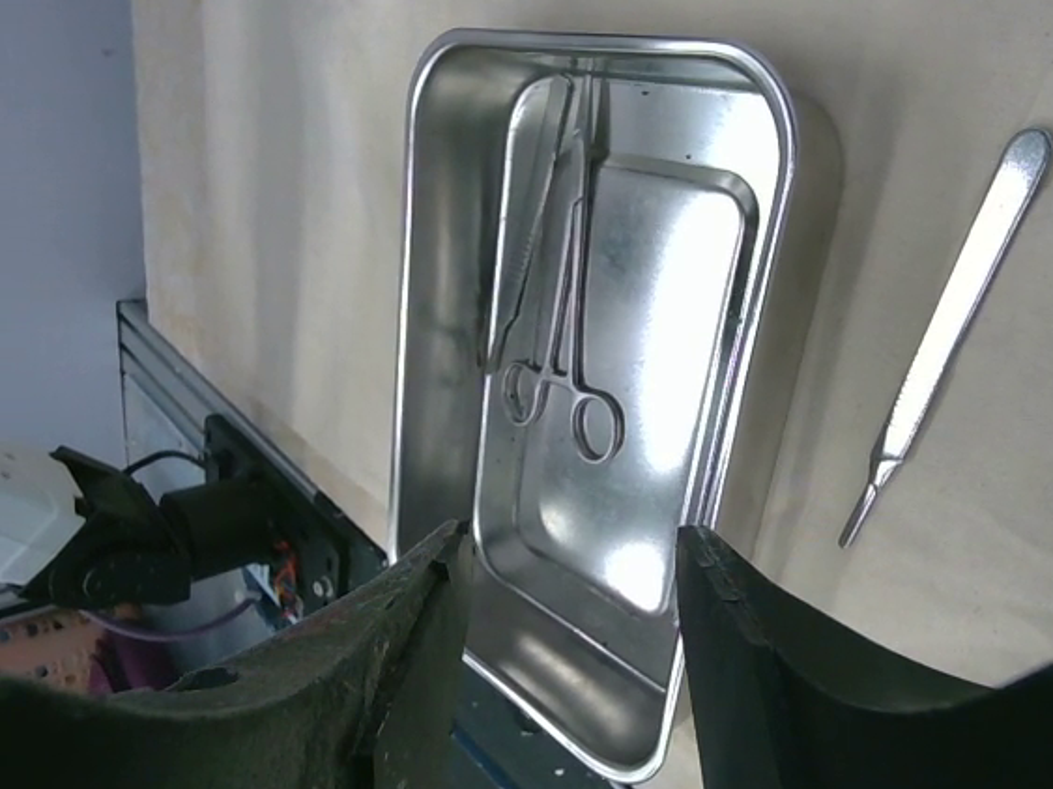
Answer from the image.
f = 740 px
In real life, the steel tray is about 23.8cm long.
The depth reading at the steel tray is 23.4cm.
